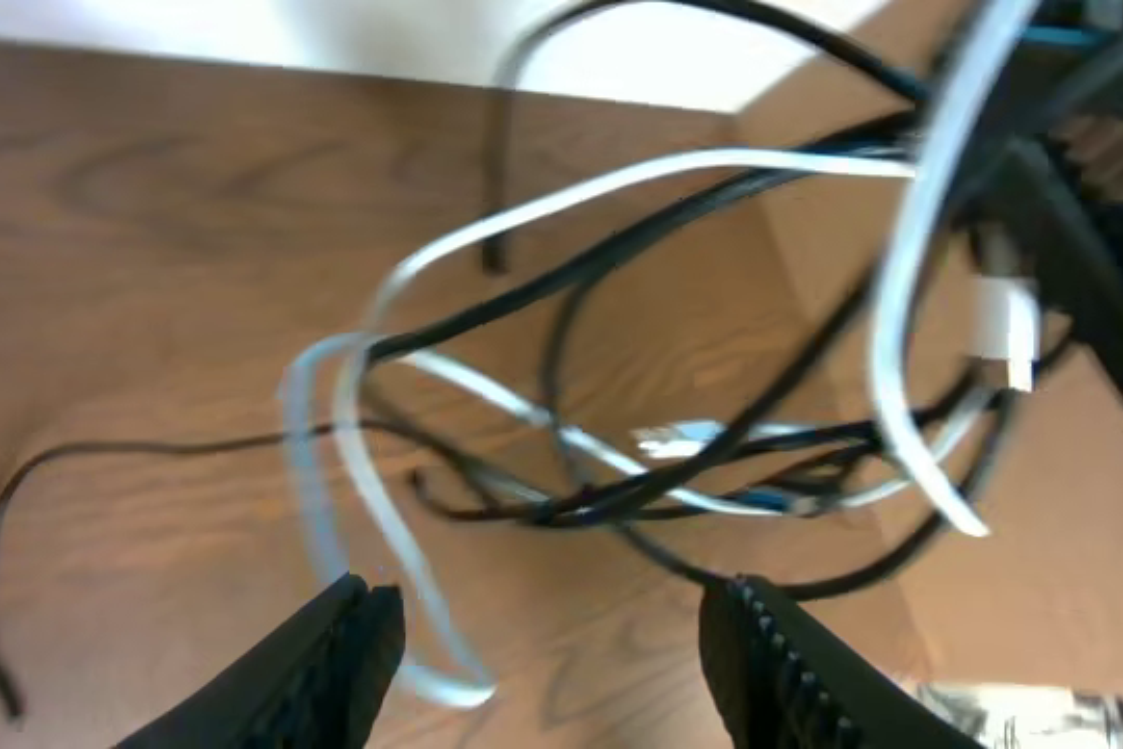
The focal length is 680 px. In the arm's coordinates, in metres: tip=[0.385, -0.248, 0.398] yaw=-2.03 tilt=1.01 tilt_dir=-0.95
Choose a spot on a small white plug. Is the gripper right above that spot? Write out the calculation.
Small white plug: at (1009, 331)
Spot straight below the gripper: (137, 633)
Gap right in the picture ≈ 0.086 m
Gap up in the picture ≈ 0.055 m
Picture right, in the arm's axes = (cos(yaw), sin(yaw)) = (cos(-2.03), sin(-2.03)) = (-0.443, -0.896)
Picture up, in the arm's axes = (-sin(yaw), cos(yaw)) = (0.896, -0.443)
Move = gap right * picture right + gap up * picture up = 0.086 * (-0.443, -0.896) + 0.055 * (0.896, -0.443) = (0.011, -0.101) m
Goal = tip + move = (0.385, -0.248) + (0.011, -0.101) = (0.396, -0.349) m
Distance to move = sqrt(0.011^2 + (-0.101)^2) = 0.102 m
Lined up (within 0.02 m)? 0.102 >= 0.02, so no
